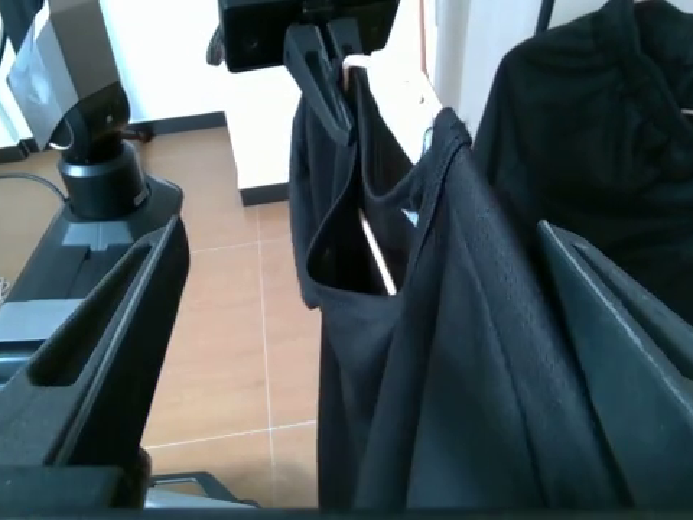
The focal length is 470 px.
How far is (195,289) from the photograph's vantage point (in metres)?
1.612

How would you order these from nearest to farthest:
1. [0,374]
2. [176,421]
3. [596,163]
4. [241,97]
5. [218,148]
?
1. [0,374]
2. [596,163]
3. [176,421]
4. [241,97]
5. [218,148]

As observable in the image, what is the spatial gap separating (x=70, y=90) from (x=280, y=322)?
3.827ft

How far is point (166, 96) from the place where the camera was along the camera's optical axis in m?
2.369

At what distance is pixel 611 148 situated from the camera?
0.528 meters

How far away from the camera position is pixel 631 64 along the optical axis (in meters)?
0.496

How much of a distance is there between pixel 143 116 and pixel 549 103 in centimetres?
237.4

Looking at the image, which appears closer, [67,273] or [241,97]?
[67,273]

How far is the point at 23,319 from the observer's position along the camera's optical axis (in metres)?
0.424

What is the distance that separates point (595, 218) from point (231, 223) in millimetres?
1516

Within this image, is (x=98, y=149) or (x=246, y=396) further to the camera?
(x=246, y=396)

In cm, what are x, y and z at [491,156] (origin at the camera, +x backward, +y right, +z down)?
(-58.7, 17.9, -12.9)

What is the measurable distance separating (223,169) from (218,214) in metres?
0.360

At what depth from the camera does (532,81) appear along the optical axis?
1.701ft

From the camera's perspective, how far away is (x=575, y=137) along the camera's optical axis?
0.530 metres

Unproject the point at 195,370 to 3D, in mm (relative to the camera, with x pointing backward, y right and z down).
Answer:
(-1368, -455, 330)

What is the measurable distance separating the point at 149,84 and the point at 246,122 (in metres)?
0.883

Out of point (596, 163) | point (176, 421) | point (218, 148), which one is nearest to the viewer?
point (596, 163)

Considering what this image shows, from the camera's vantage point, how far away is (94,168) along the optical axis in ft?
1.563

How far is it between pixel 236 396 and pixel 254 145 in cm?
101.4

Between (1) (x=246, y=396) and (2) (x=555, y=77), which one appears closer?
(2) (x=555, y=77)

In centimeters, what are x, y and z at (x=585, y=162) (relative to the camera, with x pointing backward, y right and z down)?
(-55.0, 27.6, -11.4)

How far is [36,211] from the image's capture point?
6.667 feet
